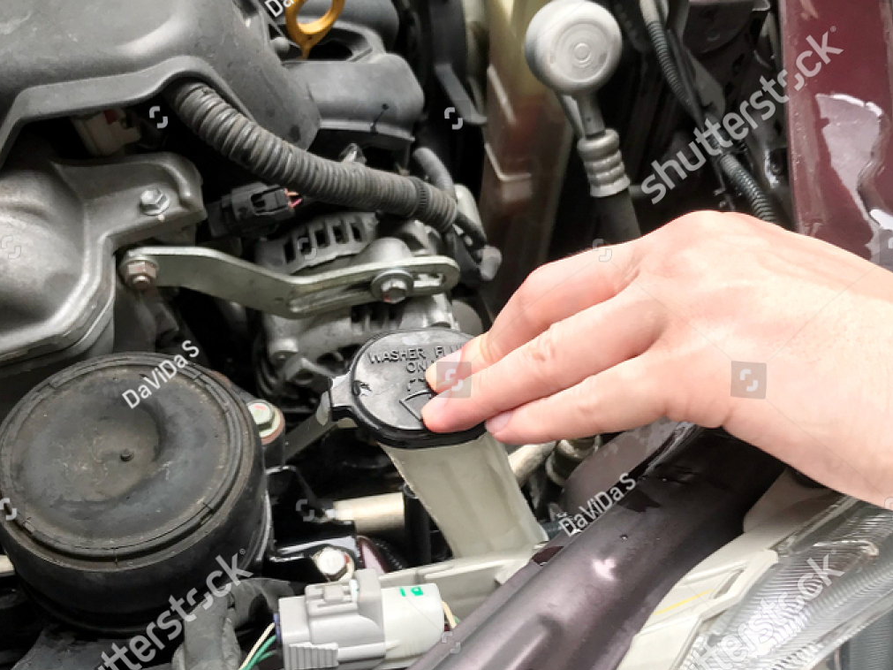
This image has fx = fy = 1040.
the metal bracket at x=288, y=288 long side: 15.1 centimeters.
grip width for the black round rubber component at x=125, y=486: 10.1 centimeters.
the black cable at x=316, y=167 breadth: 1.7 centimeters.
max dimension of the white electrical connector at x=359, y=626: 5.6 centimeters.
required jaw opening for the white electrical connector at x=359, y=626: 3.2 centimeters.
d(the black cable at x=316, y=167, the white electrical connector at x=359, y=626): 19.5 centimeters.
